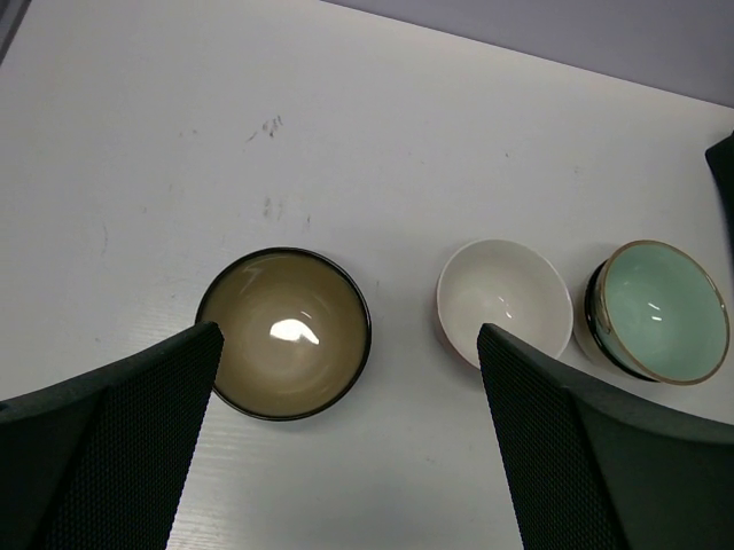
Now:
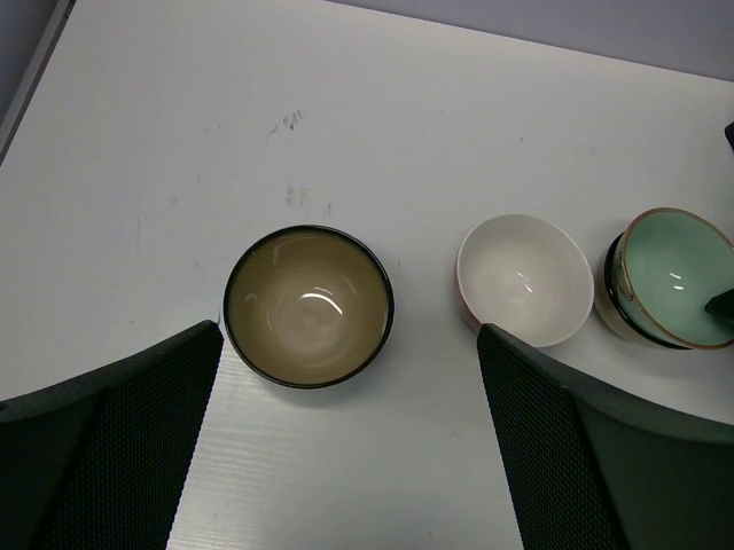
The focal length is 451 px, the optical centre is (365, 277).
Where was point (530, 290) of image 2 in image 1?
[510, 316]
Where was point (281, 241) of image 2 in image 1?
[257, 263]
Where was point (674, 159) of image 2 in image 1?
[657, 184]
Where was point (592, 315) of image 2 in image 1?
[570, 343]
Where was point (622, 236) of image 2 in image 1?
[603, 267]
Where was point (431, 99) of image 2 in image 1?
[418, 110]
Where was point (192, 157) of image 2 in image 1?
[165, 163]
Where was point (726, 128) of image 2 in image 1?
[707, 152]
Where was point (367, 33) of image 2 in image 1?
[355, 37]
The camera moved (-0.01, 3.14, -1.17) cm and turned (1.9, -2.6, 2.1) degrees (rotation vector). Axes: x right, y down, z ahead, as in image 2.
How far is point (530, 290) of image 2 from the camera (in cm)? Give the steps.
Same point in image 1: (510, 316)
Lens distortion: small
With the camera's turn undone = (510, 316) rotated by (-1.9, 2.6, -2.1) degrees = (535, 326)
Parallax in y = 326 - 290 = 36 px
Pixels from centre = 326 - 277 = 49 px
Depth = (focal length * move down - pixels from centre * move ahead) / parallax = (451 * 3.14 - 49 * (-1.17)) / 36 = (1416.14 - (-57.33)) / 36 = 1473.47 / 36 = 40.9 cm
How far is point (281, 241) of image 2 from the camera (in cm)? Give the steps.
Same point in image 1: (257, 263)
Lens distortion: small
With the camera's turn undone = (257, 263) rotated by (-1.9, 2.6, -2.1) degrees = (278, 282)
Parallax in y = 282 - 241 = 41 px
Pixels from centre = 282 - 277 = 5 px
Depth = (focal length * move down - pixels from centre * move ahead) / parallax = (451 * 3.14 - 5 * (-1.17)) / 41 = (1416.14 - (-5.85)) / 41 = 1421.99 / 41 = 34.7 cm
